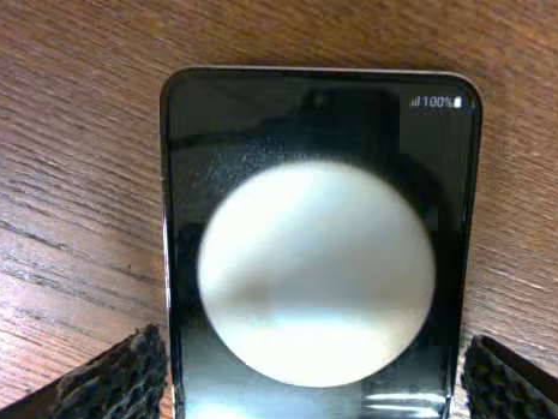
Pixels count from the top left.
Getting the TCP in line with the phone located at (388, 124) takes 16 mm to the right and 52 mm up.
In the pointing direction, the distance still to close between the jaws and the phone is 20 mm.
